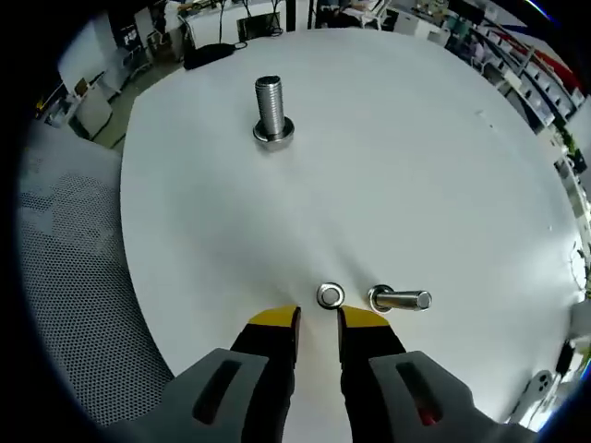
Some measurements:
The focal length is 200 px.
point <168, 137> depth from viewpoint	17.6 cm
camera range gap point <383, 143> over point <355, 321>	9.3 cm
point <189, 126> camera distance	18.1 cm
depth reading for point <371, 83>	22.3 cm
